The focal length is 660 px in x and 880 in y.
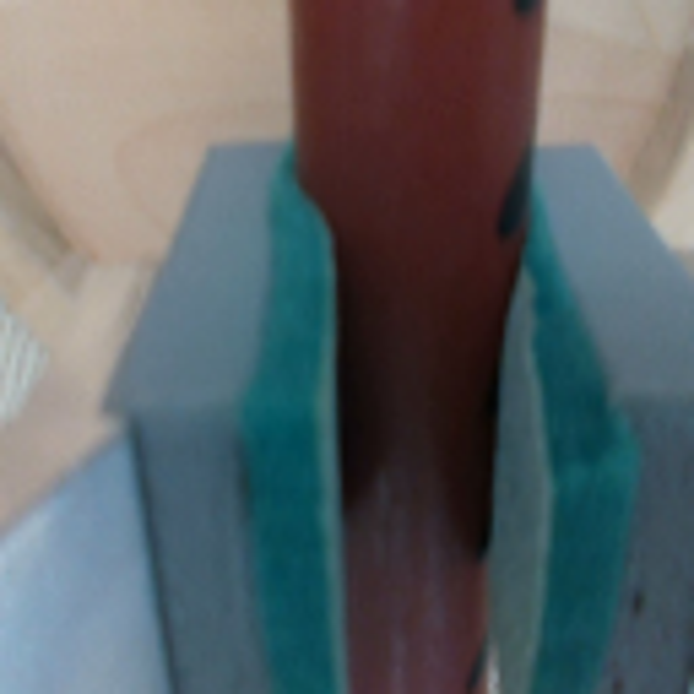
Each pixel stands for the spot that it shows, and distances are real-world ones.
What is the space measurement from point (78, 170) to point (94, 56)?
0.012 m

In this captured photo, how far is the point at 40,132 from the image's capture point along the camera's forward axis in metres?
0.091

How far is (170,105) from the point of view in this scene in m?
0.089

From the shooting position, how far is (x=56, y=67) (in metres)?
0.088

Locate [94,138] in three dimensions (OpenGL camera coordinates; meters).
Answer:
(-0.034, 0.022, -0.091)

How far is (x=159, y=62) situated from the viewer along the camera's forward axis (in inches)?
3.42

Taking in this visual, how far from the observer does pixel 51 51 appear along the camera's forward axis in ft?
0.285

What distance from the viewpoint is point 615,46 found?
3.45 inches

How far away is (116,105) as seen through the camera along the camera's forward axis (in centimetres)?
8.9

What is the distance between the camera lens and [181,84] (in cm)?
8.8

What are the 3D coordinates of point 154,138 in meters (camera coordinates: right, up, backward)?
(-0.026, 0.022, -0.090)

